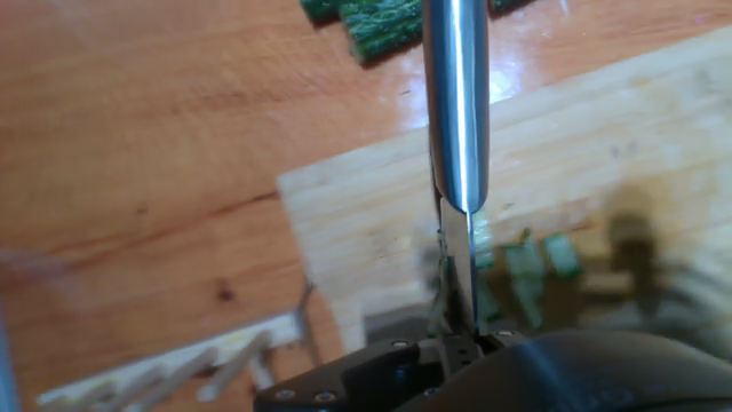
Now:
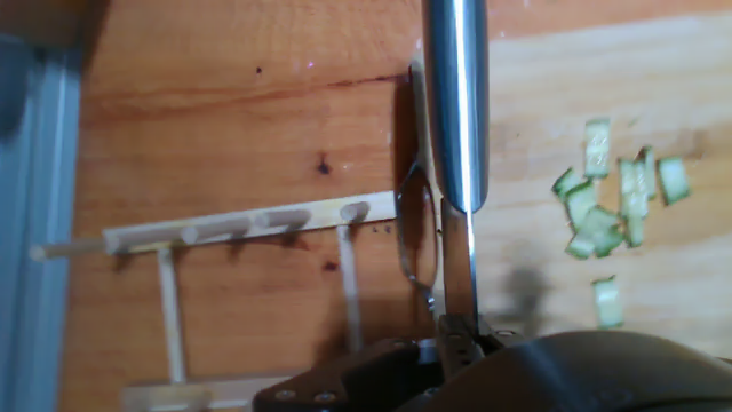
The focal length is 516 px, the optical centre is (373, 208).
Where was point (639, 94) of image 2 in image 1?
[512, 173]
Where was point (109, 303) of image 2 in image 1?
out of view
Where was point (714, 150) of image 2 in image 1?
[604, 217]
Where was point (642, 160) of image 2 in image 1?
[525, 244]
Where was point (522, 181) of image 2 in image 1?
[408, 283]
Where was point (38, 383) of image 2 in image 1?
out of view
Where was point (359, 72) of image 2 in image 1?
[236, 196]
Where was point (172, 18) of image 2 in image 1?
[55, 178]
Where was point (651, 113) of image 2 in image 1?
[528, 191]
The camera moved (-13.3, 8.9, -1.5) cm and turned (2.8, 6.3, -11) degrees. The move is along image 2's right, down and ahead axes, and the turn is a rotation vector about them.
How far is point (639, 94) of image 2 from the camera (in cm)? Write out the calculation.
Same point in image 1: (512, 173)
Lens distortion: small
With the camera's turn undone = (512, 173) rotated by (-2.8, -6.3, 11) degrees = (454, 220)
Shift in x = 454 - 639 = -185 px
Pixels from centre = 454 - 373 = 81 px
Depth = (focal length × move right - pixels from centre × move ahead) / shift = (516 × (-13.3) - 81 × (-1.5)) / (-185) = (-6862.8 - (-121.5)) / (-185) = -6741.3 / (-185) = 36.4 cm
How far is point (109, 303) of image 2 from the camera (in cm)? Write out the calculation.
Same point in image 1: out of view, so can't triangulate
Estimated depth ≈ 39.9 cm
